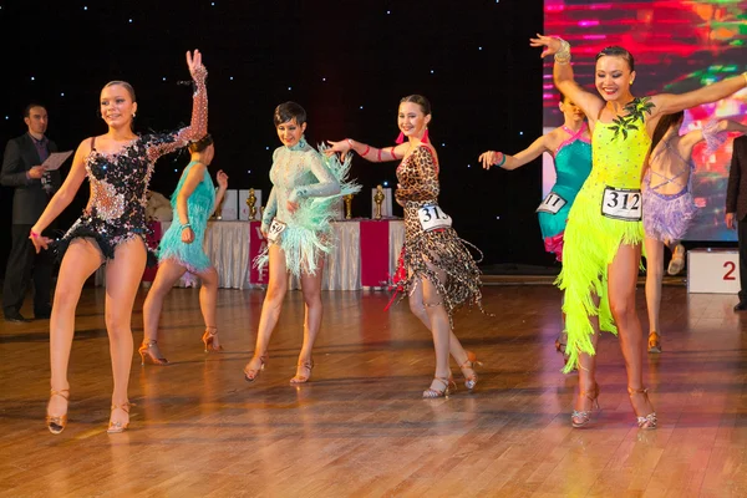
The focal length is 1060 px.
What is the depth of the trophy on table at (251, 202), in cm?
1085.2
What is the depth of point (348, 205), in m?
10.719
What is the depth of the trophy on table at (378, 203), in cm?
1062.5
